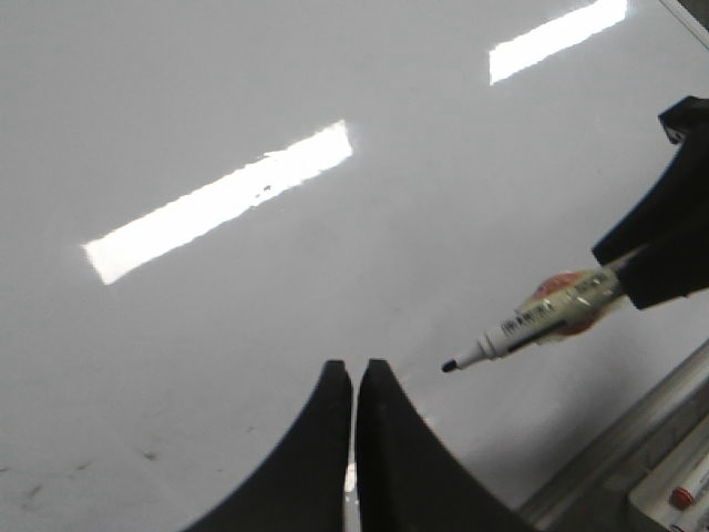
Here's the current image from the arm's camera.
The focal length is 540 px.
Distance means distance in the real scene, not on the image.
the spot at (x=447, y=256) ↔ the spot at (x=449, y=241) distance ... 1.2 cm
range the spot at (x=271, y=246) to the spot at (x=541, y=489) ... 20.8 cm
larger camera distance the spot at (x=67, y=500) or the spot at (x=447, y=256) ... The spot at (x=447, y=256)
the spot at (x=23, y=319) z distance from camera ... 28.2 cm
nearer item, the spot at (x=541, y=489) vs the spot at (x=449, y=241) ... The spot at (x=541, y=489)
the spot at (x=271, y=246) z distance from camera ... 33.1 cm
distance between the spot at (x=52, y=142) and the spot at (x=67, y=500) ... 19.6 cm
